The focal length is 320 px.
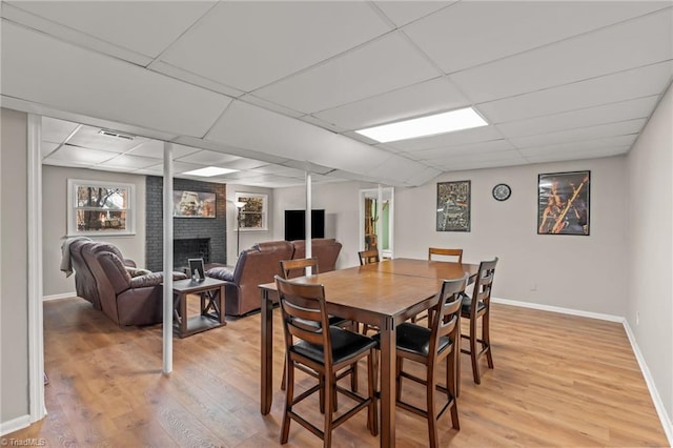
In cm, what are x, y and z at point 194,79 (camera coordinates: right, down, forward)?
(-91, -92, 206)

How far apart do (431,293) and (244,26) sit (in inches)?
72.6

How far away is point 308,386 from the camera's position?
2.55 meters

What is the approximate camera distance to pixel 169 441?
190 cm

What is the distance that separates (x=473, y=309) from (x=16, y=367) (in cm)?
310

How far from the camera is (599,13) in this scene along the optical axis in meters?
1.36

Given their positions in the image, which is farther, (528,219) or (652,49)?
(528,219)

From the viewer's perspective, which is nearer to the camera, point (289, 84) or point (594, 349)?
point (289, 84)

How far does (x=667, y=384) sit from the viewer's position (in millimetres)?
2084

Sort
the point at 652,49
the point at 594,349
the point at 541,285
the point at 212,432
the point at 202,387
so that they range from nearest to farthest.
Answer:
the point at 652,49
the point at 212,432
the point at 202,387
the point at 594,349
the point at 541,285

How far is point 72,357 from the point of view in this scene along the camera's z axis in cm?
301

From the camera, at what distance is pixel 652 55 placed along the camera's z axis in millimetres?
1706

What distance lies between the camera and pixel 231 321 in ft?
13.4

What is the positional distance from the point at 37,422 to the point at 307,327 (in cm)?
187

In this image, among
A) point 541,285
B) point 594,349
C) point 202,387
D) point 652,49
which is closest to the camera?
point 652,49

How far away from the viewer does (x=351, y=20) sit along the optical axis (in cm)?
143

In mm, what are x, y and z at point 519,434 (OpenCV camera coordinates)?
(1123, 1291, 1988)

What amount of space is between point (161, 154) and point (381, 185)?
360 cm

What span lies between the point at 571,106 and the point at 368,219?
4.60m

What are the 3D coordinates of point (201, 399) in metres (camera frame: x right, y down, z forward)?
(-0.98, 1.27, 2.35)

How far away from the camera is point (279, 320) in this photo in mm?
4160

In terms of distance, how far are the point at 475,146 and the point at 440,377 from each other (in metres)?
2.53

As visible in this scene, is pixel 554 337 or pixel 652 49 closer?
pixel 652 49
